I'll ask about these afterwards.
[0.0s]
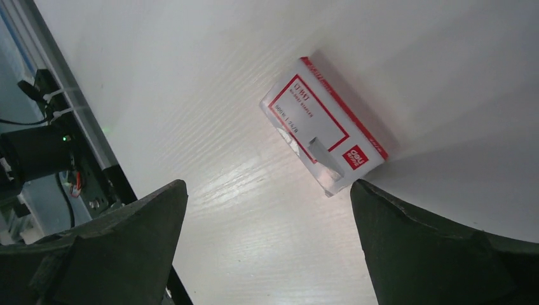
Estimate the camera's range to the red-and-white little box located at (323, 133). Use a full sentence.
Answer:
The z-distance from the camera to the red-and-white little box located at (323, 133) is 146mm.
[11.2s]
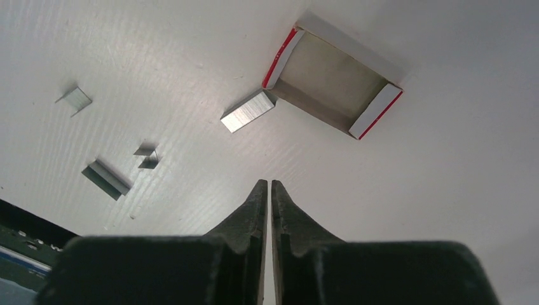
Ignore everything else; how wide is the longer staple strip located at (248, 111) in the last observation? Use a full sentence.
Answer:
In reality, the longer staple strip located at (248, 111) in the last observation is 13mm wide.
